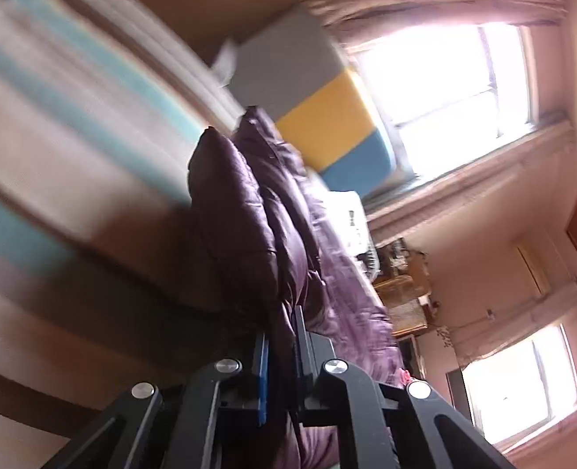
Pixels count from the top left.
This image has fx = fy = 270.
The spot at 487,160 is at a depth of 149 centimetres.
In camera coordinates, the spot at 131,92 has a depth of 18 centimetres.
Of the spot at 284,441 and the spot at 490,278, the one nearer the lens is the spot at 284,441.
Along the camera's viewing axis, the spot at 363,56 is 119 centimetres out.
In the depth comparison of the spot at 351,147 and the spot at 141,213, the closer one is the spot at 141,213.
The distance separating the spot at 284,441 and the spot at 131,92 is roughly 26 centimetres.
